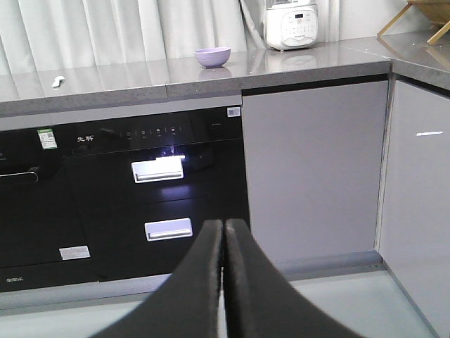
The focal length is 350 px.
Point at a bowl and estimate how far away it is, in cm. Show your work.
Pixel: (212, 57)
Endpoints: (196, 57), (228, 57)
Size in the image = 228 − 196 = 32 px
Physical size ≈ 11.3 cm
Distance = focal length × physical size / size in the image = 350 × 11.3 / 32 = 123.6 cm
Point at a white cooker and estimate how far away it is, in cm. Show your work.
Pixel: (292, 24)
Endpoints: (264, 25), (318, 25)
Size in the image = 318 − 264 = 54 px
Physical size ≈ 23.6 cm
Distance = focal length × physical size / size in the image = 350 × 23.6 / 54 = 153.0 cm
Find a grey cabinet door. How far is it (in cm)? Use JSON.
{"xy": [313, 170], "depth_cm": 119.6}
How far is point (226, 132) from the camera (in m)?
1.16
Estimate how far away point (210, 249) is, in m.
0.10
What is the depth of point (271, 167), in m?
1.18
